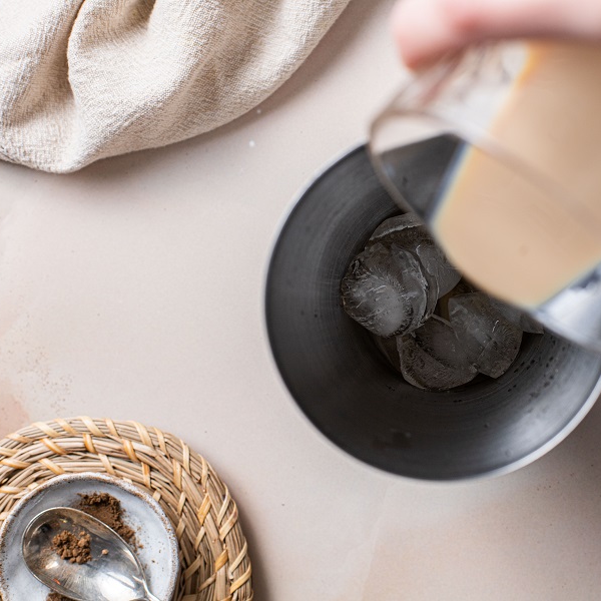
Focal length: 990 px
Query: Please determine how far apart the surface at column 176, row 401 and the ice cube at column 386, row 290 are. (Unit: centimeters) Roughly is fine. Digits only.
Result: 9
Query: Which of these two is further from the camera: the surface at column 270, row 108, the surface at column 407, row 460?
Result: surface at column 270, row 108
Query: Work out how far the ice cube at column 386, row 290 is from the camera's viewpoint. (Unit: centimeters) Roughly is fine. Digits only.
Result: 32
Query: How far does the surface at column 407, row 460 sit from the surface at column 297, row 18 in centimeters? Roughly is fine. Digits only.
Result: 16
